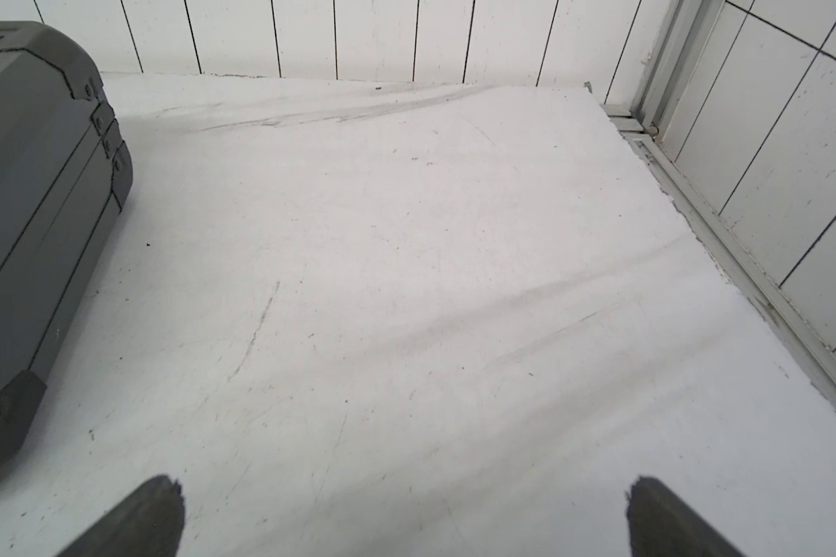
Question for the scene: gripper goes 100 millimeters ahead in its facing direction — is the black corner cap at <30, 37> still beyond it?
Yep.

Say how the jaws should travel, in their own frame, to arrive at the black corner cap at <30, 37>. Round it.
0.19 meters to the left, 0.07 meters up and 0.18 meters forward.

